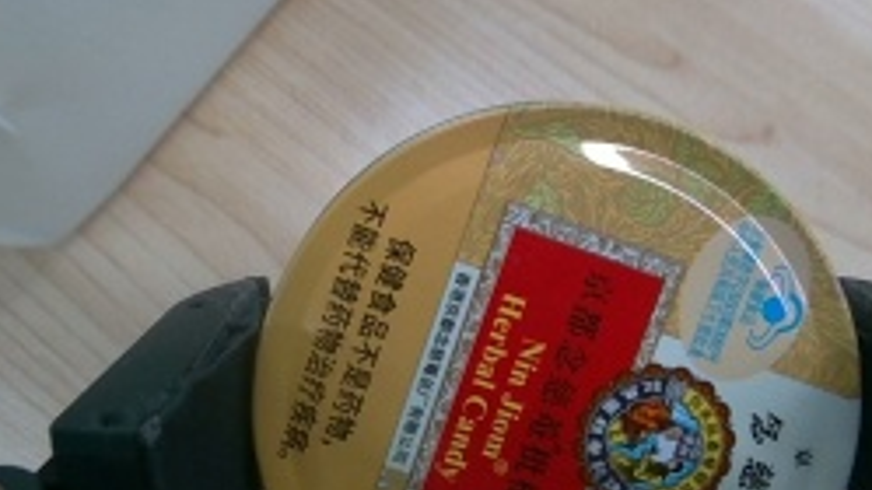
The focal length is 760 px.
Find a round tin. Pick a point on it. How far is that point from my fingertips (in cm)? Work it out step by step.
Where the fingertips would meet: at (545, 327), depth ~ 11.2 cm
Round tin: at (555, 397), depth ~ 7.3 cm
Forward = object depth - fingertip depth = 7.3 - 11.2 = -3.9 cm
Right of the fingertips ~ -0.2 cm
Down from the fingertips ~ 0.4 cm
Straight-line distance = sqrt(forward**2 + right**2 + down**2) = sqrt((-3.9)**2 + (-0.2)**2 + 0.4**2) = 3.9 cm
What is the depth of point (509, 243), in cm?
7.1
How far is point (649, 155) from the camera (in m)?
0.071
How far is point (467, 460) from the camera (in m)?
0.073
